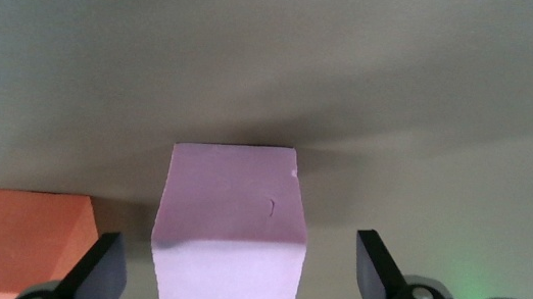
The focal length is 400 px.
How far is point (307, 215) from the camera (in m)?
0.234
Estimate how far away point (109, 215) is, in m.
0.233
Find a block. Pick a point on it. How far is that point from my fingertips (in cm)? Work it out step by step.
Where the fingertips would meet: pixel (242, 236), depth ≈ 16.4 cm
Block: pixel (230, 228), depth ≈ 15.6 cm
Forward = object depth − fingertip depth = 15.6 − 16.4 = -0.8 cm
Right of the fingertips ≈ -0.4 cm
Down from the fingertips ≈ -0.6 cm
Straight-line distance = √(forward² + right² + down²) = √((-0.8)² + (-0.4)² + (-0.6)²) = 1.1 cm
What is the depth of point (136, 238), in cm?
24.4
